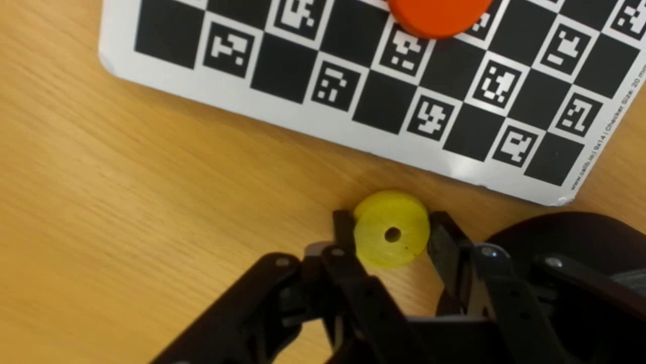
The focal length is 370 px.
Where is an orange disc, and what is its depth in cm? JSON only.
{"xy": [436, 19], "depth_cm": 12.2}
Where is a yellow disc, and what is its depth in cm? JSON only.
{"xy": [391, 215], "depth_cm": 16.0}
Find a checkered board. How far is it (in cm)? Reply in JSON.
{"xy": [492, 105], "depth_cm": 14.6}
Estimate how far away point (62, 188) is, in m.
0.164
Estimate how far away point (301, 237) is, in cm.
17.7
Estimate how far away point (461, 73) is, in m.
0.140
